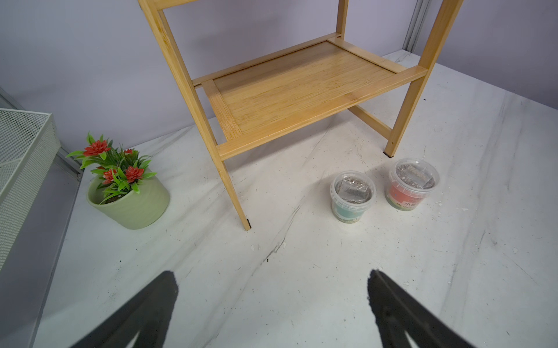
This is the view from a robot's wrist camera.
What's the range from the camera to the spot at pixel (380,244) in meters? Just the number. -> 0.321
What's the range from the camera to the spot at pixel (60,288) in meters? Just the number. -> 0.337
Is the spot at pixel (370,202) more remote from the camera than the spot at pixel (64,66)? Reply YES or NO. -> NO.
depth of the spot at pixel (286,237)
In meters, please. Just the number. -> 0.346
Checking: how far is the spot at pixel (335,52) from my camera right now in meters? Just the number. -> 0.384
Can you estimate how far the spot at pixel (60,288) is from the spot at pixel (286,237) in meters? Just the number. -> 0.400
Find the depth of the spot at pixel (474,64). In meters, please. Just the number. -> 0.603
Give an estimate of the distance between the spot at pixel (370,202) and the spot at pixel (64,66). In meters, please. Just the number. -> 0.678
